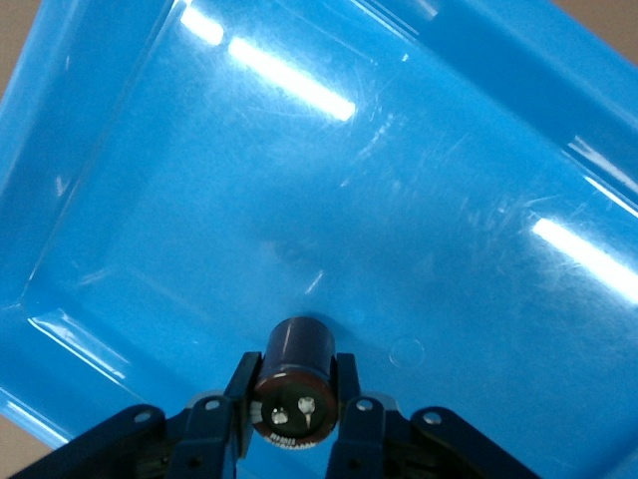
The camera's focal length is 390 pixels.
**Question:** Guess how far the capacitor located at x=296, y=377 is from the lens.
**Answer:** approx. 0.127m

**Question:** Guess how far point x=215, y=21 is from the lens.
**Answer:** approx. 0.159m

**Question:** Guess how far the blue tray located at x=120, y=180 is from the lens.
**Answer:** approx. 0.179m

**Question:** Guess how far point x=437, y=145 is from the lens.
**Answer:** approx. 0.162m

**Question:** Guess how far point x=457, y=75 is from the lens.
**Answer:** approx. 0.154m

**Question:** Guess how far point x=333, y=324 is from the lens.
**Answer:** approx. 0.185m

